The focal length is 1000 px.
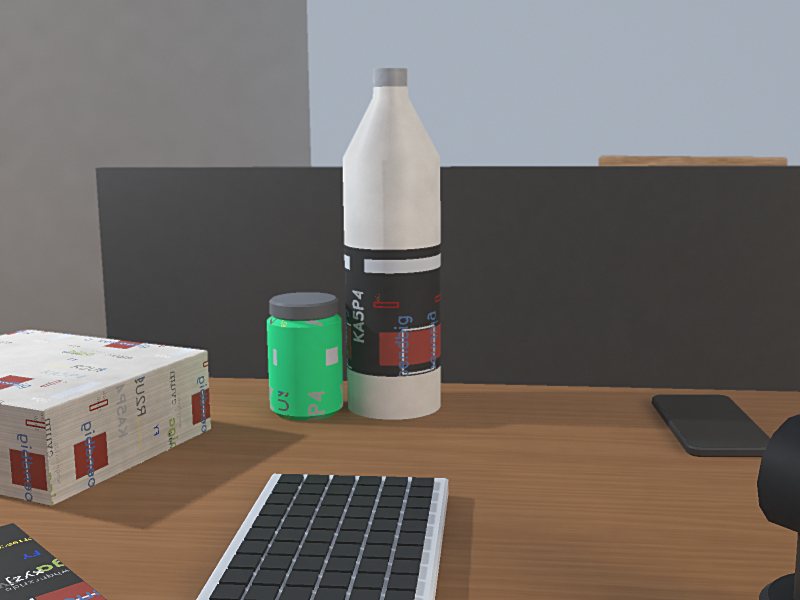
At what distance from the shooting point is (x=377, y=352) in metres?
0.89

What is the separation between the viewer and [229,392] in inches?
39.14

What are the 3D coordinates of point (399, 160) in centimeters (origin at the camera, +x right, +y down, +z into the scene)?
(0.0, -12.0, 85.9)

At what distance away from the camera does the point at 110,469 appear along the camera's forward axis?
76.5 centimetres

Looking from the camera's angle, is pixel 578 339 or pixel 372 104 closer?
pixel 372 104

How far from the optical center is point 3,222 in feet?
11.54

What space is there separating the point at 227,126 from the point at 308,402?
418.4 centimetres

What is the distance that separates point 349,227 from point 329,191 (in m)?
0.45

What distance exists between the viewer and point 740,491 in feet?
2.39

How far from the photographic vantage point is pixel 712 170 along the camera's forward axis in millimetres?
1268

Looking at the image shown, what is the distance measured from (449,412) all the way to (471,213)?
452mm

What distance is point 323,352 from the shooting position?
2.920 ft

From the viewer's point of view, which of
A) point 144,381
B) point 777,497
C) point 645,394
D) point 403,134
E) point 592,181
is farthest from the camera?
point 592,181

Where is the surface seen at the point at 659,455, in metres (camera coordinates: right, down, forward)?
(0.209, 0.125, 0.804)

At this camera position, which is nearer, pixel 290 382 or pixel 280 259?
pixel 290 382

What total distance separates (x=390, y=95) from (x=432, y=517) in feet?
1.29

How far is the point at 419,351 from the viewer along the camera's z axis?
2.946ft
